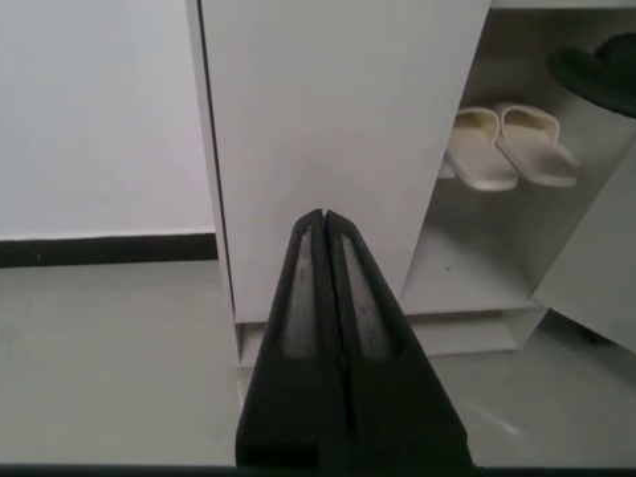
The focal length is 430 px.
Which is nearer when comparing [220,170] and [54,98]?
[220,170]

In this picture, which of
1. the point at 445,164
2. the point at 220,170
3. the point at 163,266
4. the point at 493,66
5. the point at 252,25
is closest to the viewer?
the point at 252,25

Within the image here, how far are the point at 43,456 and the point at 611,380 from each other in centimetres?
98.0

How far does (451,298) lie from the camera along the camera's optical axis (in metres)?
0.750

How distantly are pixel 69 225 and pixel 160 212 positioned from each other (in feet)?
0.626

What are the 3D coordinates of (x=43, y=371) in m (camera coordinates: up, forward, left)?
(-0.240, 0.746, 0.495)

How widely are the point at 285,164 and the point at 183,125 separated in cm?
35.4

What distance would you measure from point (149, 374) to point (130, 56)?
0.535 meters

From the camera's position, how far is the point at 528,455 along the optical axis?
2.376 feet

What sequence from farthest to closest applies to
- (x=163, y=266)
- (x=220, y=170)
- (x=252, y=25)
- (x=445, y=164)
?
1. (x=163, y=266)
2. (x=445, y=164)
3. (x=220, y=170)
4. (x=252, y=25)

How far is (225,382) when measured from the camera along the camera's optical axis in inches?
29.91

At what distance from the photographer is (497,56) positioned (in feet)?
2.477

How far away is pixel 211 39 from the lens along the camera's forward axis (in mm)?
374

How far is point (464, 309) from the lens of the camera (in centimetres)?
73.4

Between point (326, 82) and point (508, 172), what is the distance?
0.307 meters

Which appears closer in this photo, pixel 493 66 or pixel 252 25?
pixel 252 25

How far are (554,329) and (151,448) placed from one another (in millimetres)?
793

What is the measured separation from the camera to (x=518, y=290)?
0.770 m

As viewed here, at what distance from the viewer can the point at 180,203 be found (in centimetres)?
85.5

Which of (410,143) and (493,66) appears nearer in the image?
(410,143)

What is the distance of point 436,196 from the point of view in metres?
0.917

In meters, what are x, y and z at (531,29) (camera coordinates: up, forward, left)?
(0.341, 0.736, -0.349)

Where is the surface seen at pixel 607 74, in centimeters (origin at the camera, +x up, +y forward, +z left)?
(11.3, 31.5, -20.0)
